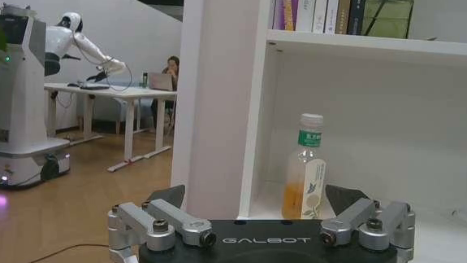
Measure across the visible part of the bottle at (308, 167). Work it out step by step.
True size ~ 6.9 cm
Edges: (287, 165), (325, 169)
Size in the image = sqrt((325 - 287)**2 + (169 - 165)**2) = 38 px
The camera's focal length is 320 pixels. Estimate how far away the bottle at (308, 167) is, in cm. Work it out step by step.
Depth = focal length * true size / size in the image = 320 * 6.9 / 38 = 58.1 cm
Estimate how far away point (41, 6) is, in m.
3.817
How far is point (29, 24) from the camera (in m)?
2.300
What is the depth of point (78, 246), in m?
1.754
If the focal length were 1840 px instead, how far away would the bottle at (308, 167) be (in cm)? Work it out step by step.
Depth = focal length * true size / size in the image = 1840 * 6.9 / 38 = 334.1 cm
